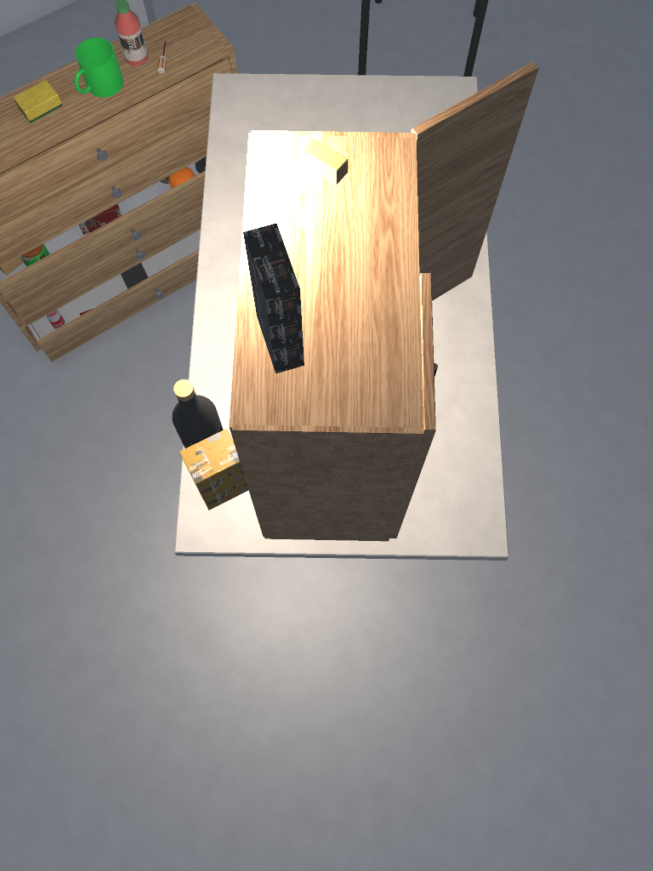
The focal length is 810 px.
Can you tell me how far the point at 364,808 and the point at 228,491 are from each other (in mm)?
1135

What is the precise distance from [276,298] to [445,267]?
801 millimetres

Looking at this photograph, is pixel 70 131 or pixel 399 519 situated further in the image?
pixel 70 131

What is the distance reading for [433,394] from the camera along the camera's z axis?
3.167ft

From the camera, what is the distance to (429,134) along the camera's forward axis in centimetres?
111.8

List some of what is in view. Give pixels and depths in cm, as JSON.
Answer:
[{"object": "box", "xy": [275, 297], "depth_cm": 81.0}, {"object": "block", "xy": [325, 162], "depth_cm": 104.9}]

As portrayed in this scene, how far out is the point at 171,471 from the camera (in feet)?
7.993

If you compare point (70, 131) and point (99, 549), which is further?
point (99, 549)

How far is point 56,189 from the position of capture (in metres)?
2.045

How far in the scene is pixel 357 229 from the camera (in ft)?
3.434

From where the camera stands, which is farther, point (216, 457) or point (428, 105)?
point (428, 105)

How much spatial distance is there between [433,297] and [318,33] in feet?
6.219

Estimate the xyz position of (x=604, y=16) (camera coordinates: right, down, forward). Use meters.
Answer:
(1.063, -1.598, 3.076)

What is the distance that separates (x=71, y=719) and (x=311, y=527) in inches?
47.62

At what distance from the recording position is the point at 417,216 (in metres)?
1.054

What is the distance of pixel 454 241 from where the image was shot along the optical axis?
1.466 m

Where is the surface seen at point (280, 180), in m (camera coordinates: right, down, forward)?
(-0.062, -0.339, 1.073)

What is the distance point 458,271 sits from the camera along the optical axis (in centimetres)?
159.7
